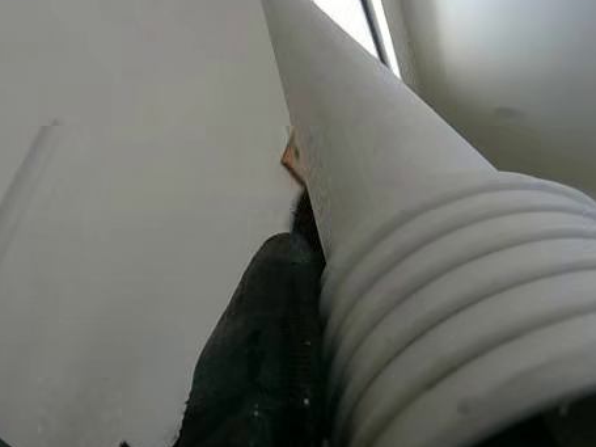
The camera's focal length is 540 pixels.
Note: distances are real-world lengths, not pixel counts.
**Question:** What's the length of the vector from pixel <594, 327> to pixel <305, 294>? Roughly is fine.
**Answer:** 35 millimetres

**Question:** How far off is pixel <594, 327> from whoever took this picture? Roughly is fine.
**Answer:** 65 millimetres

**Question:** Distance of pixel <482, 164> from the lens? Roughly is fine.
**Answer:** 81 millimetres

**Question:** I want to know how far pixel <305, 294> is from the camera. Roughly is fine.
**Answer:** 70 millimetres

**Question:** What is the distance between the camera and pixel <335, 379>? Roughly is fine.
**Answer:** 70 millimetres

